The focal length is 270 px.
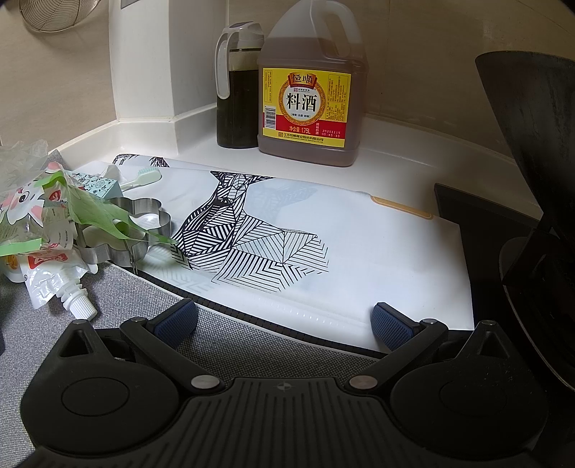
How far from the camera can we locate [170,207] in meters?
0.23

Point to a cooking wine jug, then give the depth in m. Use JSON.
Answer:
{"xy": [309, 90], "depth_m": 0.290}

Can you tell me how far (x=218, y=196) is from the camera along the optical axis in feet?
0.79

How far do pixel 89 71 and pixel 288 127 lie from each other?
34.9cm

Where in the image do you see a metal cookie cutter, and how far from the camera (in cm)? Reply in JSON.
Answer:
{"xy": [133, 230], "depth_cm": 16.9}

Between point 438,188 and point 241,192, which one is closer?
point 241,192

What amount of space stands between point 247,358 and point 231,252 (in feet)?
0.26

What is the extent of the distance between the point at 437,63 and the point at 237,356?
1.458 ft

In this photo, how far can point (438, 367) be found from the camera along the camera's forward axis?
0.06 meters

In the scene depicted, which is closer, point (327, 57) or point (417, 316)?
point (417, 316)

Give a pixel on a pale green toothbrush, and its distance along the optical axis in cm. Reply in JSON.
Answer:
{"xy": [142, 178], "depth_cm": 27.4}

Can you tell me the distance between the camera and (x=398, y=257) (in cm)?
17.2

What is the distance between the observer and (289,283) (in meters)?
0.16

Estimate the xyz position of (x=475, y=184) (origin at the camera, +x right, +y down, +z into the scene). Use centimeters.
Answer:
(29.4, -8.8, 33.8)

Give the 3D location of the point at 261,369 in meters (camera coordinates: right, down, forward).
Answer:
(-0.012, 0.061, 0.119)

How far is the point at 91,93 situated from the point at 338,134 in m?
0.40

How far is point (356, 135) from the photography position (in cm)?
32.3

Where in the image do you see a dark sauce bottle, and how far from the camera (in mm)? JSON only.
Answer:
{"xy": [237, 90], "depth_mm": 331}

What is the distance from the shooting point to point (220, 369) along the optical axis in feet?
0.38

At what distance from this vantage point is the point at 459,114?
0.33 meters

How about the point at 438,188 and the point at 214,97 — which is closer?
the point at 438,188

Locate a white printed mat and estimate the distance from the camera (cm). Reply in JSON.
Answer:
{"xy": [323, 230], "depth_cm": 19.4}

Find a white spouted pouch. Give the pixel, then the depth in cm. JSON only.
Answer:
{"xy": [58, 277], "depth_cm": 12.5}
